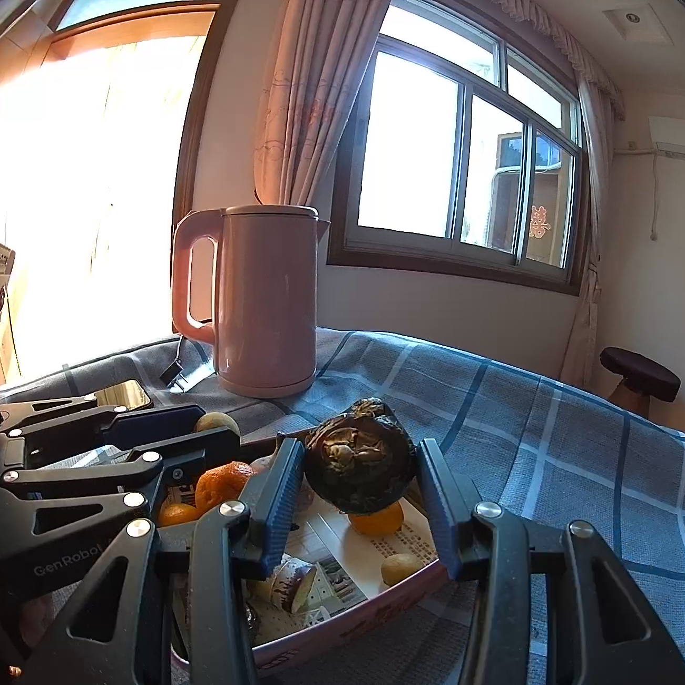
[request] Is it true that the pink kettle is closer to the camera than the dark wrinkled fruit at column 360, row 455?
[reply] No.
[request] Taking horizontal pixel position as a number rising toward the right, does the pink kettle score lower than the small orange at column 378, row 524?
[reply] Yes.
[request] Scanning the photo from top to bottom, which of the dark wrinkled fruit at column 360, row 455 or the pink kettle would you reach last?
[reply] The dark wrinkled fruit.
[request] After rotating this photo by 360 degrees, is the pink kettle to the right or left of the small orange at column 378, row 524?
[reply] Left.
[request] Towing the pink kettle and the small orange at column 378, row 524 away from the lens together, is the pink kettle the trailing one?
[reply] No.
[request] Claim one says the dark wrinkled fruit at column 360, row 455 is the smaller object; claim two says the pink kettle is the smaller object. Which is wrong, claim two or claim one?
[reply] Claim two.
